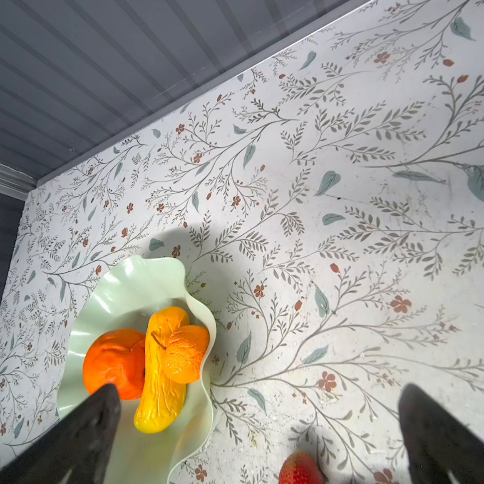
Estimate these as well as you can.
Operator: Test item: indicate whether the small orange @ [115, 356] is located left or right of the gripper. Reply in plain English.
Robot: Relative to the end effector, the small orange @ [115, 356] falls on the left.
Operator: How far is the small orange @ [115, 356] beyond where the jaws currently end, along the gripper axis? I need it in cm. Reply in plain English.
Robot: Looking down the gripper's axis, the fingertips are behind the small orange @ [115, 356] by 15.4cm.
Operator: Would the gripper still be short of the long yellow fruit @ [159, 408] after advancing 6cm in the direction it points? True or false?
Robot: True
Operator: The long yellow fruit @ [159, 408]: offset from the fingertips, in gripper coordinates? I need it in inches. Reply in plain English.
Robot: Measured from the fingertips in the tool frame, the long yellow fruit @ [159, 408] lies 3.9in to the left, 7.2in down and 4.8in forward.
